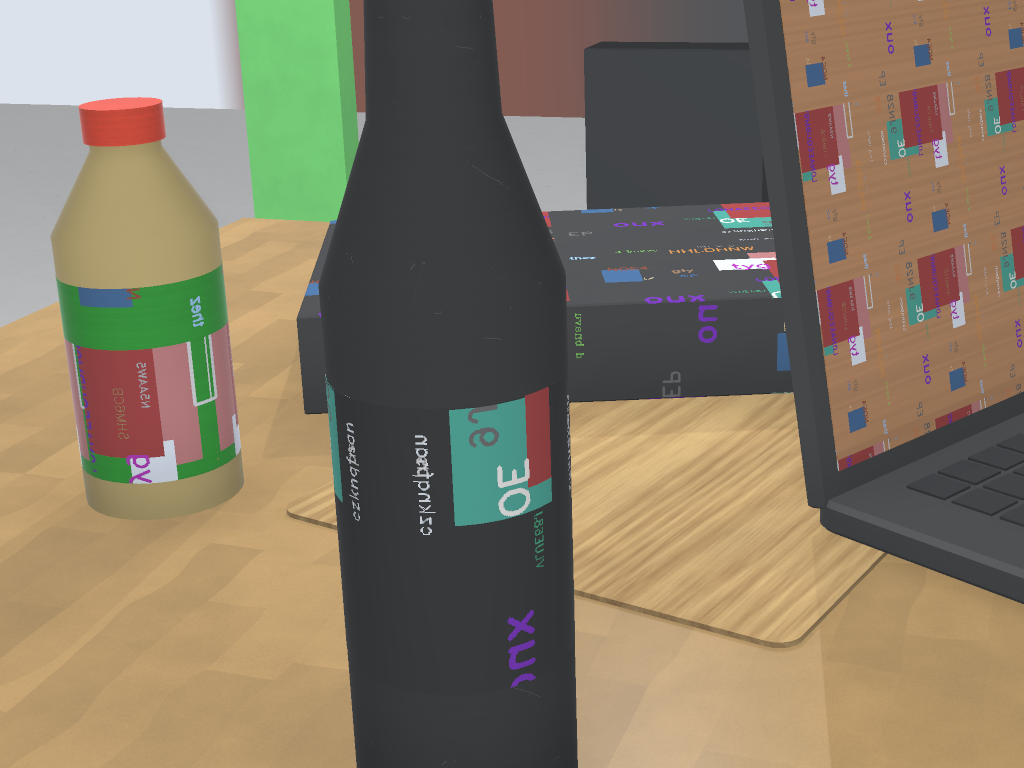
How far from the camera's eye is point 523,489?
0.36 metres

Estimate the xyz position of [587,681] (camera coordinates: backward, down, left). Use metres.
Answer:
(-0.459, 0.089, -0.023)

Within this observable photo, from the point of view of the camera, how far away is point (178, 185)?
56.4cm

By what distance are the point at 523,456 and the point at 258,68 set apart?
214.7 centimetres

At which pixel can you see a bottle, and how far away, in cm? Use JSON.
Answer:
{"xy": [145, 324], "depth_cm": 55.8}

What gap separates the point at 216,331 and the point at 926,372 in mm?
267

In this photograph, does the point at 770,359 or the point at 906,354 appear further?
the point at 770,359

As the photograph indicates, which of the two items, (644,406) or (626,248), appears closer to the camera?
(644,406)

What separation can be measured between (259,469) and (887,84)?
28.8 centimetres

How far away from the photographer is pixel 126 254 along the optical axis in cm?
54.9

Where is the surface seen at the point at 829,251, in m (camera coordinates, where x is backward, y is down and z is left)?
(-0.537, -0.046, -0.111)

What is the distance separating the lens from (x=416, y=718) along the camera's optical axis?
1.250ft

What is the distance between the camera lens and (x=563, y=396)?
372 mm

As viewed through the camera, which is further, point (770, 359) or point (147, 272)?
point (770, 359)

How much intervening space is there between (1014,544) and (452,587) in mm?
226

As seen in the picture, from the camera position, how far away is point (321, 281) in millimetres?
366

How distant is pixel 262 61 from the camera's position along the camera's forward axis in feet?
7.88

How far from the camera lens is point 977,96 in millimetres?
588
